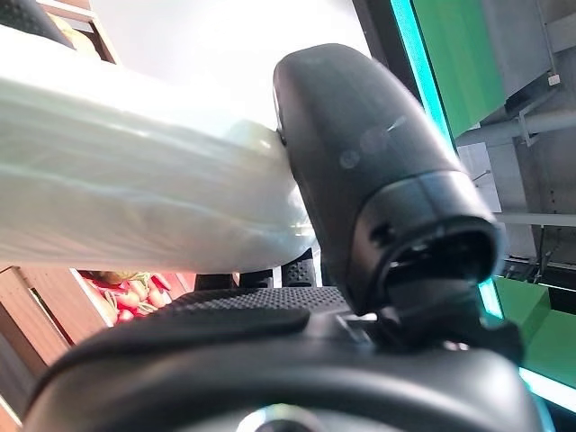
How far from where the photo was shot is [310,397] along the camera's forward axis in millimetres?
48

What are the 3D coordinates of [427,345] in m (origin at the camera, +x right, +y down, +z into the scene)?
(0.030, 0.028, 0.057)

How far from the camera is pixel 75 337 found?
0.388 m

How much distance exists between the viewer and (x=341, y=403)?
48 millimetres

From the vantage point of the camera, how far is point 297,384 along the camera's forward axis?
4.9 centimetres

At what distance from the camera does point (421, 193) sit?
5.5 cm

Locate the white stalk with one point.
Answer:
(135, 180)

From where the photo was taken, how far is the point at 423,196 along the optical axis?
0.177 ft

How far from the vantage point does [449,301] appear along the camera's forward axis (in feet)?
0.184

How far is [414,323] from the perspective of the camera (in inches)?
2.22

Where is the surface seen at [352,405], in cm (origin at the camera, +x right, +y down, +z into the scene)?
(1.2, 3.4, 4.8)
